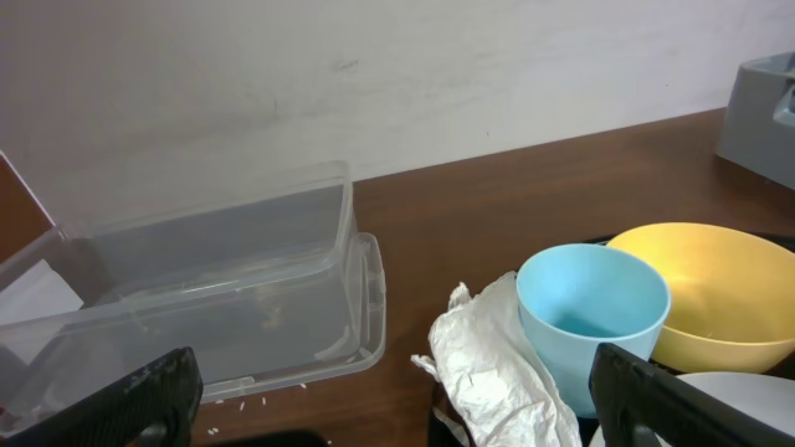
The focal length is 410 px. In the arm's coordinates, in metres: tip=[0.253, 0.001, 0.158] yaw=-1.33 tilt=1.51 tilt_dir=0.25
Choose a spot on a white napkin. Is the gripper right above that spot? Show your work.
White napkin: pixel (492, 374)
Going straight down, the gripper lands: below the picture
Offset right in the picture ≈ 0.033 m
Offset up in the picture ≈ 0.094 m
Picture right, in the arm's axes = (cos(yaw), sin(yaw)) = (cos(-1.33), sin(-1.33)) = (0.238, -0.971)
Picture up, in the arm's axes = (-sin(yaw), cos(yaw)) = (0.971, 0.238)
Move = offset right × picture right + offset up × picture up = 0.033 × (0.238, -0.971) + 0.094 × (0.971, 0.238) = (0.099, -0.010) m
Target = tip + move = (0.253, 0.001) + (0.099, -0.010) = (0.352, -0.009) m
Distance to move = √(0.099² + (-0.010)²) = 0.100 m
Lined up (within 0.02 m)? 0.100 ≥ 0.02, so no
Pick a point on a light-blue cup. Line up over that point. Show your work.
Light-blue cup: pixel (594, 293)
Going straight down, the gripper lands: below the picture
Offset right in the picture ≈ 0.108 m
Offset up in the picture ≈ 0.138 m
Picture right, in the arm's axes = (cos(yaw), sin(yaw)) = (cos(-1.33), sin(-1.33)) = (0.238, -0.971)
Picture up, in the arm's axes = (-sin(yaw), cos(yaw)) = (0.971, 0.238)
Move = offset right × picture right + offset up × picture up = 0.108 × (0.238, -0.971) + 0.138 × (0.971, 0.238) = (0.160, -0.072) m
Target = tip + move = (0.253, 0.001) + (0.160, -0.072) = (0.413, -0.071) m
Distance to move = √(0.160² + (-0.072)²) = 0.175 m
Lined up before moving (within 0.02 m)? 0.175 ≥ 0.02, so no
